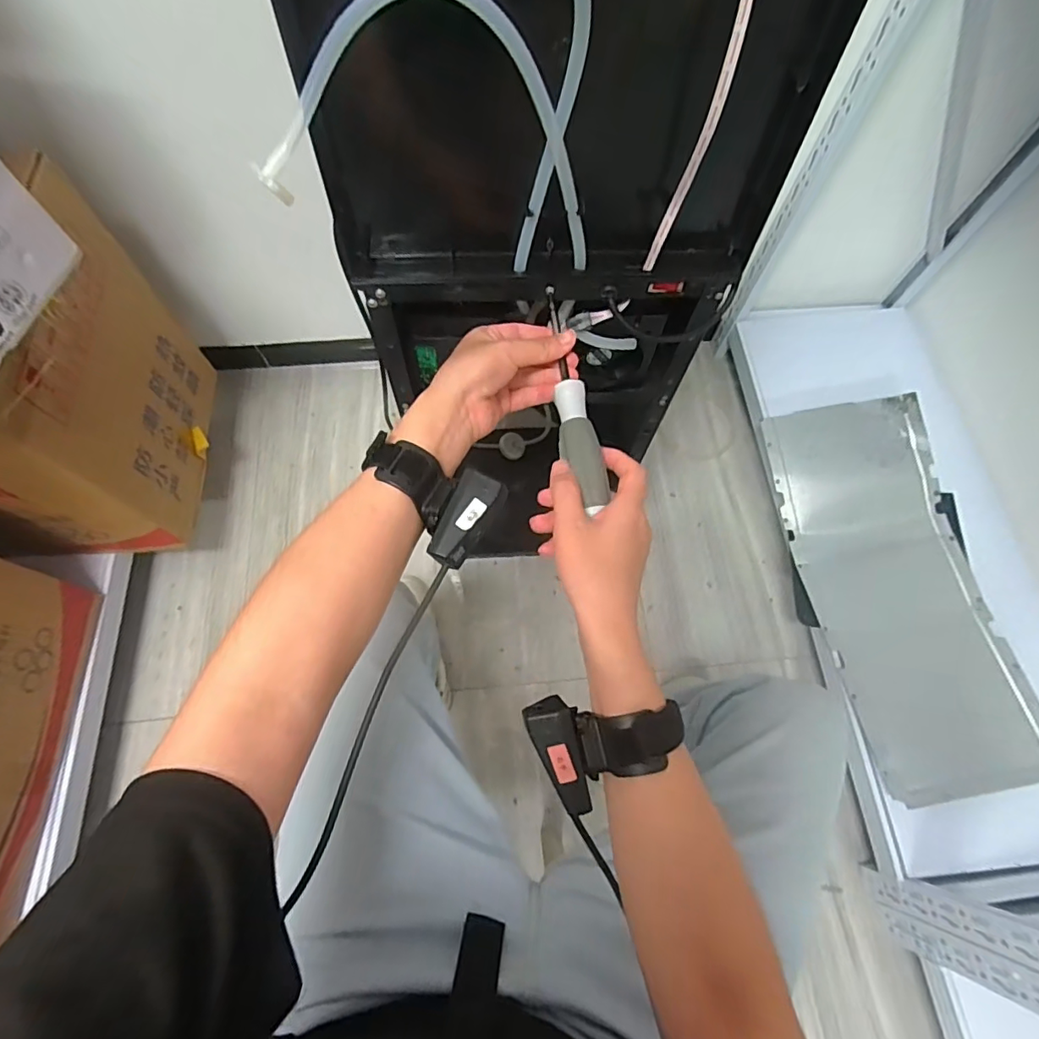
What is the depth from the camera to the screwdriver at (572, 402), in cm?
43.3
